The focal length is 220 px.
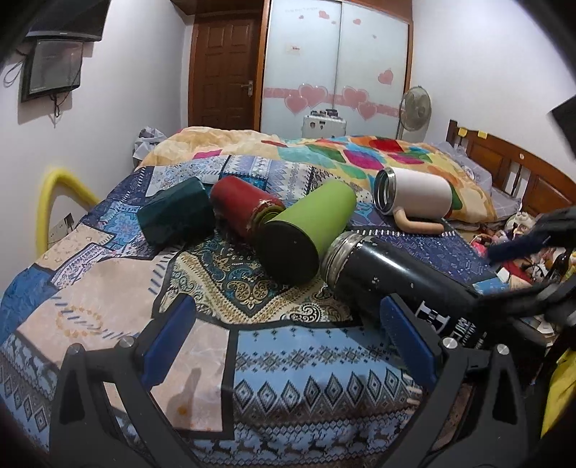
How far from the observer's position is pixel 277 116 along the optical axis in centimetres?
191.5

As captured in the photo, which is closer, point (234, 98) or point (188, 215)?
point (188, 215)

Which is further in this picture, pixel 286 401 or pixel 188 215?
pixel 188 215

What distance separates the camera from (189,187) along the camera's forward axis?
0.234 m

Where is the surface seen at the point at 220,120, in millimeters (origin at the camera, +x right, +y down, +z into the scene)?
(-835, -1361, 2380)

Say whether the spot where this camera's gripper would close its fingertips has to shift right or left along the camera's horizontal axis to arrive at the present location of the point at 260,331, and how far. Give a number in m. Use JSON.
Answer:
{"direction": "left", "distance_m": 0.021}

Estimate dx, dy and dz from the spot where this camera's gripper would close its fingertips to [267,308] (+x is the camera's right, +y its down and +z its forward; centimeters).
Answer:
(-1.7, 2.8, 4.4)

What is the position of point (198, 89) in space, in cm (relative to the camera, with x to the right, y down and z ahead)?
(-109.6, -172.8, 212.4)

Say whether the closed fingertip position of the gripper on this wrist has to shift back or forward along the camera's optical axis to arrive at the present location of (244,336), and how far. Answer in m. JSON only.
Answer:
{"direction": "forward", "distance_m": 0.020}

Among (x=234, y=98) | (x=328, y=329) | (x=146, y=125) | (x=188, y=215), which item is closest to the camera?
(x=328, y=329)

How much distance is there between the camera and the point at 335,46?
59.76 inches

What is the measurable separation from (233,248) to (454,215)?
85.8 cm

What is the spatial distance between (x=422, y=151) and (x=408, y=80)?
1.462 metres

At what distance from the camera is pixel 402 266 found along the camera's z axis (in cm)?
13.8

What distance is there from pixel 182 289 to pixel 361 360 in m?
0.160

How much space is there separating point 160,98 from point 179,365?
2.409 m

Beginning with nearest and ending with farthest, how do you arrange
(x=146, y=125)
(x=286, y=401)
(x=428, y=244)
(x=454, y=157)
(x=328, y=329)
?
(x=286, y=401) < (x=328, y=329) < (x=428, y=244) < (x=454, y=157) < (x=146, y=125)

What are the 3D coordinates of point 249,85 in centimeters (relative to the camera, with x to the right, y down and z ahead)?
(-45.9, -171.7, 216.6)

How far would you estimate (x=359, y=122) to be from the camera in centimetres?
195.1

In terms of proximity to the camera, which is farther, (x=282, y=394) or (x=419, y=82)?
(x=419, y=82)

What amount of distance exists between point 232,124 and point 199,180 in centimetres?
257.6

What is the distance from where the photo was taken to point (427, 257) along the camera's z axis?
0.836 ft

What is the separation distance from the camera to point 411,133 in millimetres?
1833

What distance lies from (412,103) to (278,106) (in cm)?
121.3

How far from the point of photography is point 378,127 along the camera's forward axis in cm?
197.6

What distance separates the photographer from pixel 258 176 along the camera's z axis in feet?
1.739

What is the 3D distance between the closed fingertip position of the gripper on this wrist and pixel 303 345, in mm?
48
